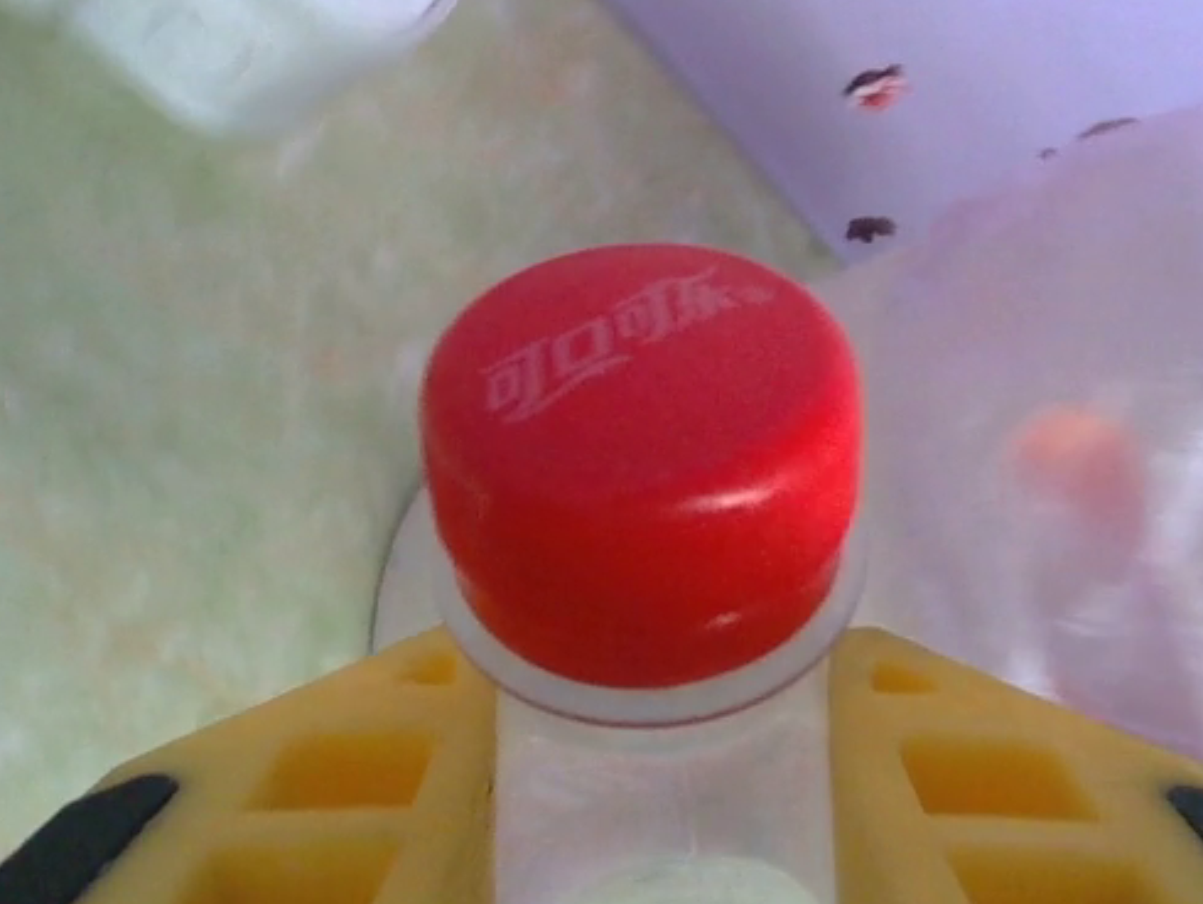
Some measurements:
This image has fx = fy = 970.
i need the depth for the smooth red cap seen at (642,455)
Answer: Approx. 2.4 inches.
What would you say the width of the smooth red cap seen at (642,455) is?
Answer: Approx. 1.2 inches.
